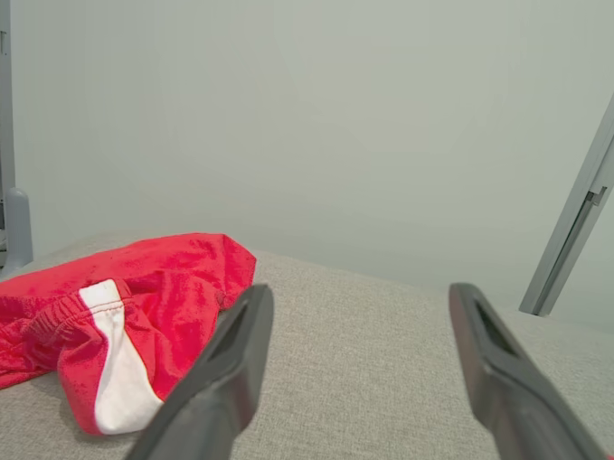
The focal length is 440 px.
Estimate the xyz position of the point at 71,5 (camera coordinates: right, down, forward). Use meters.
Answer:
(-0.360, -0.347, 0.762)

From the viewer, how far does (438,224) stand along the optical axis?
768 mm

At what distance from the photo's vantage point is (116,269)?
334mm

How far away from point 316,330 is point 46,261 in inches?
10.59

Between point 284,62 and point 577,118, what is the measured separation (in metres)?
0.47

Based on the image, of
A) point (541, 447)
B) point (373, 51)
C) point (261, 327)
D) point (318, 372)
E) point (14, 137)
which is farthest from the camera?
point (14, 137)

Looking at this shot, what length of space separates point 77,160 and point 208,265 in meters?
0.60

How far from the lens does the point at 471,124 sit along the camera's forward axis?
706 mm

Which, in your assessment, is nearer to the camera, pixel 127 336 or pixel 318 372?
pixel 127 336

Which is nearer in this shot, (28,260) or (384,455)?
(384,455)

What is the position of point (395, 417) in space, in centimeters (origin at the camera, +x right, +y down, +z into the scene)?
(5.8, 12.4, 28.0)

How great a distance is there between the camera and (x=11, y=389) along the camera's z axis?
0.27 meters

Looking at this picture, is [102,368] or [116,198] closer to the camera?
[102,368]

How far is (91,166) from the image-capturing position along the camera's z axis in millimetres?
849

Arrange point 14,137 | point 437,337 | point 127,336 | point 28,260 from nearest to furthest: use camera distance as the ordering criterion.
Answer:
point 127,336 → point 437,337 → point 14,137 → point 28,260

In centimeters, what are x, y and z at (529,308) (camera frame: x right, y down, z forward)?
(42.3, 14.9, 79.2)

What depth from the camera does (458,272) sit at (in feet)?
2.58

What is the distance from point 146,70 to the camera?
0.78 meters

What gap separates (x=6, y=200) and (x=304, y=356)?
2.608 ft

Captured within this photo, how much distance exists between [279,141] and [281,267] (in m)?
0.34

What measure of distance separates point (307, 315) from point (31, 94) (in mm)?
699

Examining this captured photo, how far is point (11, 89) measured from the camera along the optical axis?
824 mm

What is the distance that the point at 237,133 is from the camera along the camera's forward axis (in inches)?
30.76
